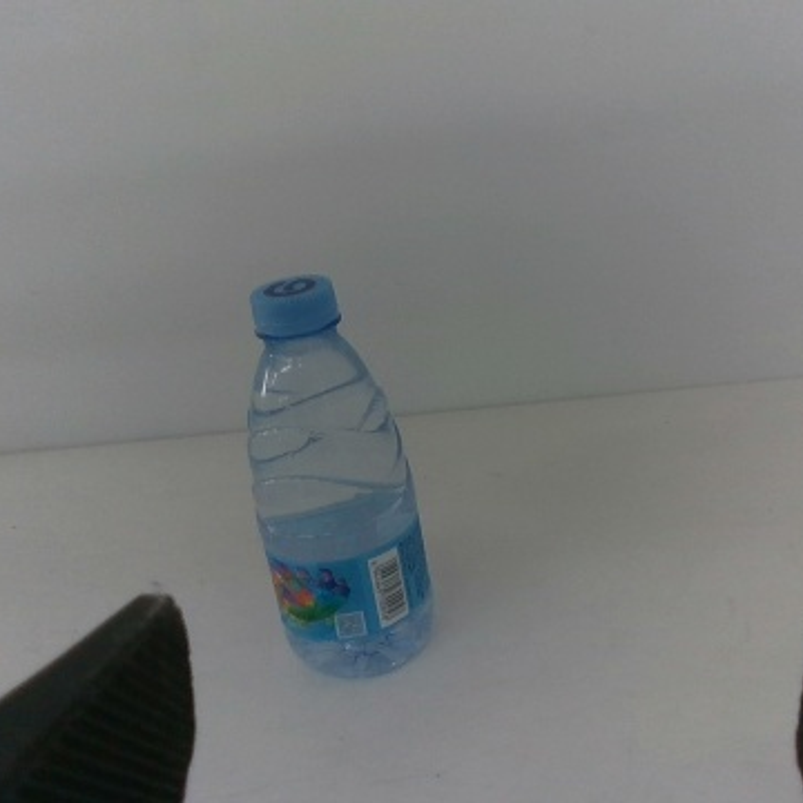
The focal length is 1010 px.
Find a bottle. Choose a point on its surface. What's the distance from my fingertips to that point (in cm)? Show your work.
Where the fingertips would meet: pixel (500, 668), depth ≈ 11.9 cm
Bottle: pixel (337, 514), depth ≈ 38.7 cm
Forward = object depth - fingertip depth = 38.7 - 11.9 = 26.8 cm
Right of the fingertips ≈ -4.7 cm
Down from the fingertips ≈ 1.2 cm
Total distance = sqrt(forward^2 + right^2 + down^2) = sqrt(26.8^2 + (-4.7)^2 + 1.2^2) = 27.2 cm
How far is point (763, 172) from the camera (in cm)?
57.8
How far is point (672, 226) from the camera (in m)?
0.596
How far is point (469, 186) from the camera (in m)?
0.597
